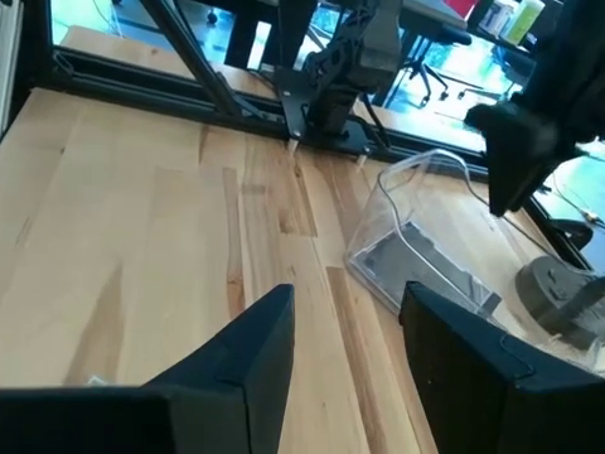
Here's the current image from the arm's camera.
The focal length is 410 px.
> Tell me the distance from the viewpoint to the surface at x=251, y=276. Answer in centimetres. Format: JSON
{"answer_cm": 38.6}
> What distance is the surface at x=570, y=136 from the camera at in centimetres? Format: JSON
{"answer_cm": 30.7}
> Which one is less deep in the scene, the surface at x=62, y=406 or the surface at x=531, y=85? Format: JSON
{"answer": "surface at x=62, y=406"}
> How far does the surface at x=472, y=29 lie from the point of view of this shot in centimetres? Format: JSON
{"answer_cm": 216.9}
> Depth comparison between the surface at x=377, y=143 and the surface at x=472, y=78: which is farther? Format: JSON
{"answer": "surface at x=472, y=78"}
